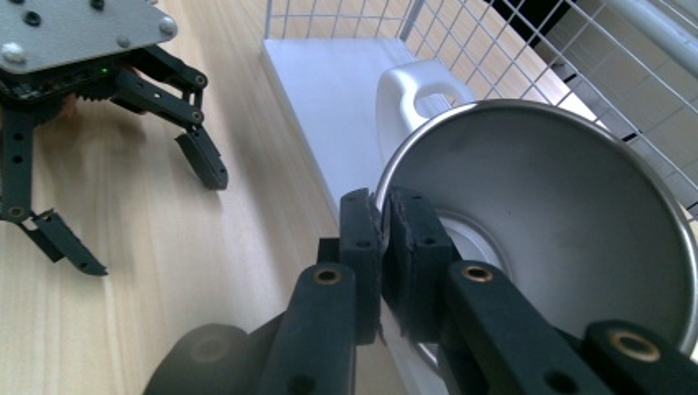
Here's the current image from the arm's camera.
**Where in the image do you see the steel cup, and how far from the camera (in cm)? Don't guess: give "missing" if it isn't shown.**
(544, 223), 16 cm

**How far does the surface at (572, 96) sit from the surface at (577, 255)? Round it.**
39 cm

